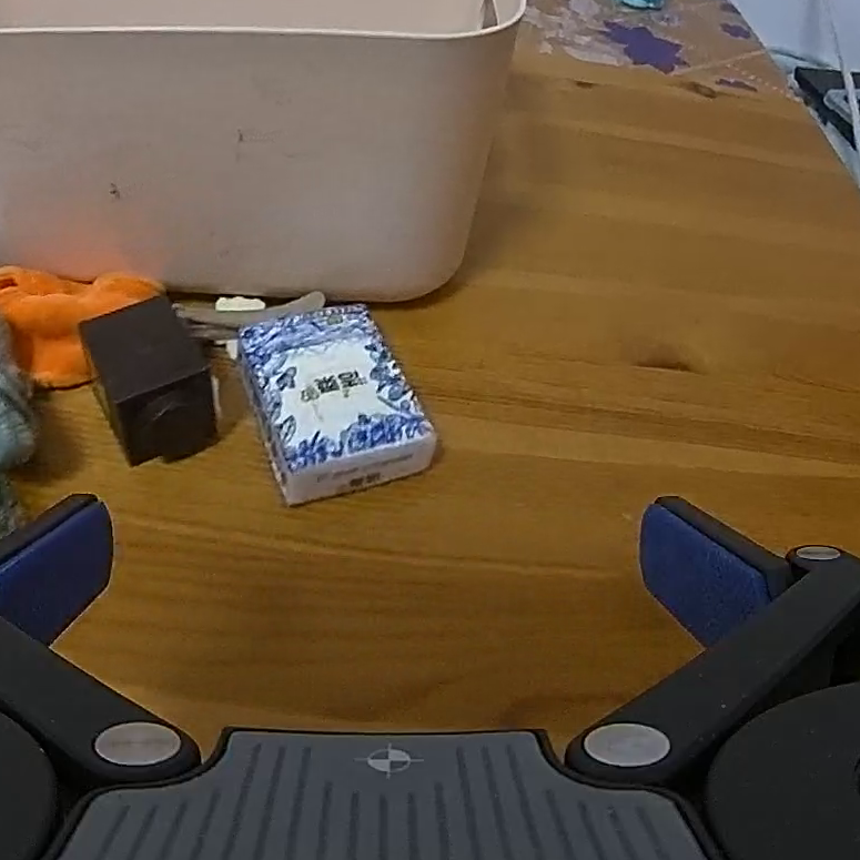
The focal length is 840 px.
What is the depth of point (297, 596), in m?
0.232
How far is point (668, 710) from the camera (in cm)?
6.2
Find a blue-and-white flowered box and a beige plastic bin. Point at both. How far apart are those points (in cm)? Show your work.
Blue-and-white flowered box: at (340, 416), depth ≈ 25.3 cm
Beige plastic bin: at (229, 86), depth ≈ 24.3 cm
Difference in the image plane ≈ 10.6 cm
Depth difference = 25.3 − 24.3 = 1.0 cm
Straight-line distance = √(difference in the image plane² + depth difference²) = √(10.6² + 1.0²) = 10.6 cm
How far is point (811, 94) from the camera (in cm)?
63.6
